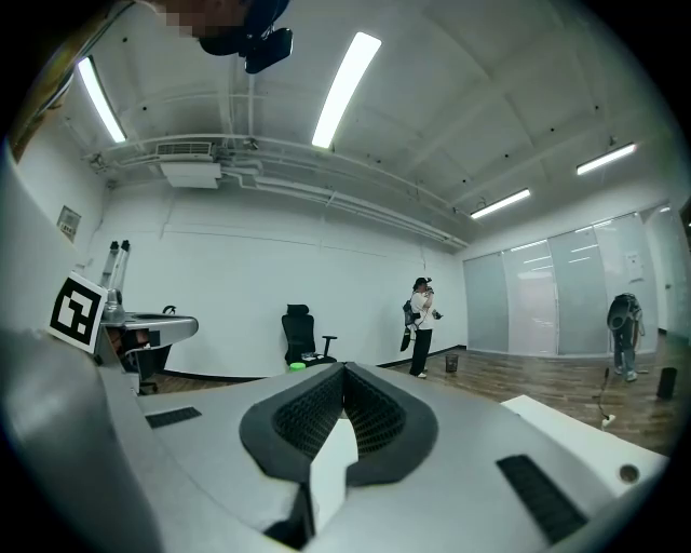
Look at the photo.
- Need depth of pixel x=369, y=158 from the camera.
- I'd estimate 2548 millimeters.
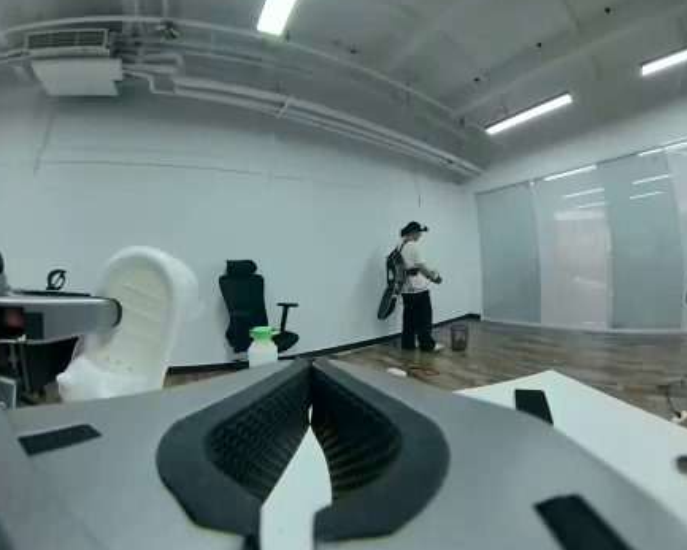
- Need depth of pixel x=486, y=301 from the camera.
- I'd estimate 4281 millimeters.
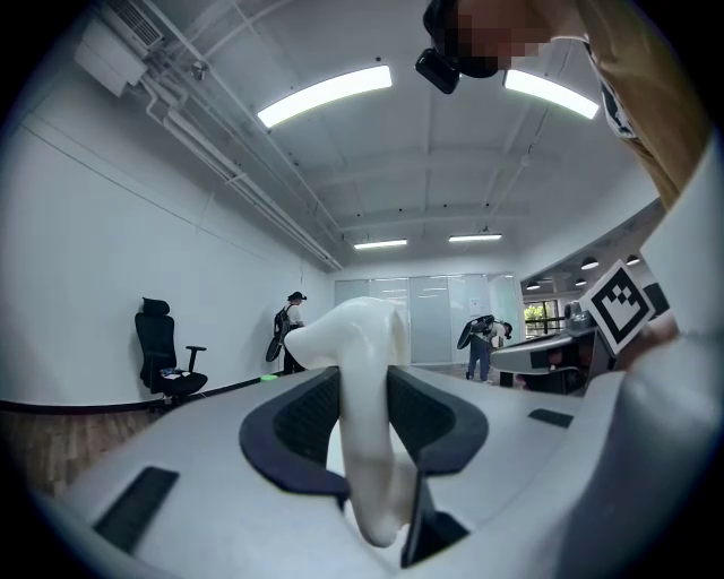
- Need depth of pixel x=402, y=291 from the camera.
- I'd estimate 4671 millimeters.
